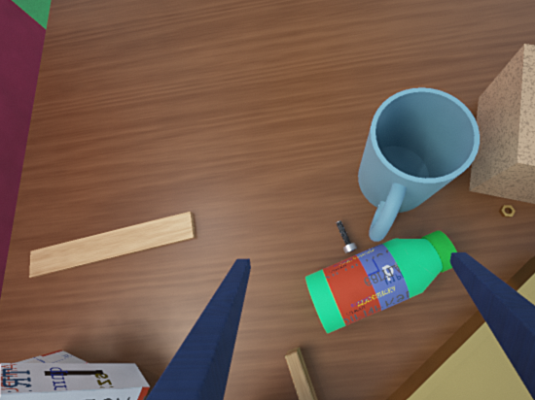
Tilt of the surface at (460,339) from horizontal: 89°
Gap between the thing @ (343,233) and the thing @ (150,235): 13.3 cm
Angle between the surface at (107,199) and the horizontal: 0°
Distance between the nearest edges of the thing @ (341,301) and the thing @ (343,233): 0.7 cm
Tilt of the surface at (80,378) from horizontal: 90°
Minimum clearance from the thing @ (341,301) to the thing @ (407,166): 0.7 cm
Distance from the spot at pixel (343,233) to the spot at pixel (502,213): 13.8 cm
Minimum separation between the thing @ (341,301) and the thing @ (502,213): 6.4 cm
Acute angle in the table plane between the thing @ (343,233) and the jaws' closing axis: 70°
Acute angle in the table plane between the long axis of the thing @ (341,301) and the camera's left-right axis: 21°
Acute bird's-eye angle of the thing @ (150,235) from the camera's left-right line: 11°
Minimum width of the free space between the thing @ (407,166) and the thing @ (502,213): 6.0 cm
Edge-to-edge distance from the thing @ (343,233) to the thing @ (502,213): 12.9 cm
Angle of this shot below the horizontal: 72°
